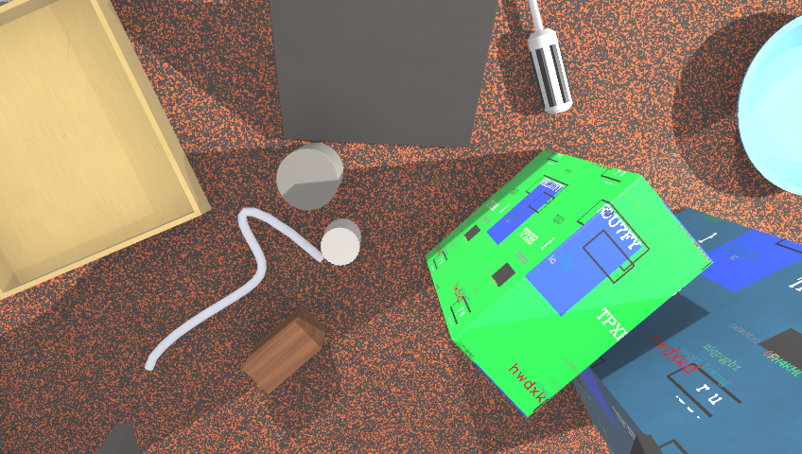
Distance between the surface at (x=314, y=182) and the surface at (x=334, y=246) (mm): 49
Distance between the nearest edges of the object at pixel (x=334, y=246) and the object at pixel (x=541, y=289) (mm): 44
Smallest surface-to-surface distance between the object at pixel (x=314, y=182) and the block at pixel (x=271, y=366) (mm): 74
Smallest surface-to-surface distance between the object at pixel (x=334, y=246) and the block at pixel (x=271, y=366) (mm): 42
